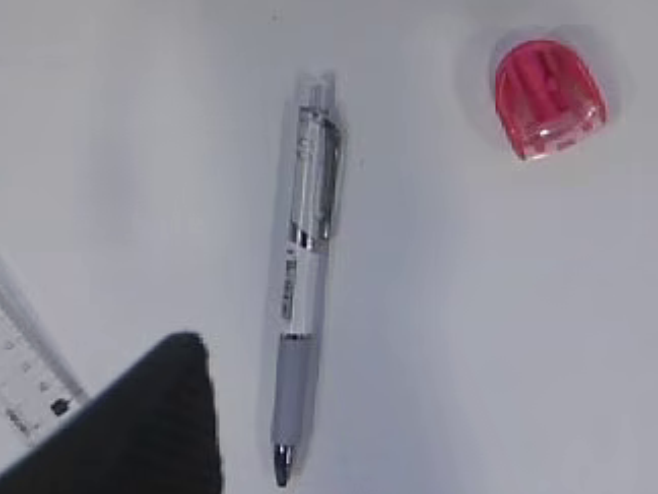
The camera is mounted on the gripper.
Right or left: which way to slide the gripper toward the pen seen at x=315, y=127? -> Hmm, left.
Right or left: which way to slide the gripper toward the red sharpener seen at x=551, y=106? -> Hmm, right.
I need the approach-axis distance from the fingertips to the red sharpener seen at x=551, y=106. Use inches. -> Something like 9 inches.
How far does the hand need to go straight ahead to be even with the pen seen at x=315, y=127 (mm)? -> Close to 240 millimetres.
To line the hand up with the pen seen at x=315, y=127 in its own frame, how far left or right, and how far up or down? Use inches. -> You'd move 2 inches to the left and 3 inches down.
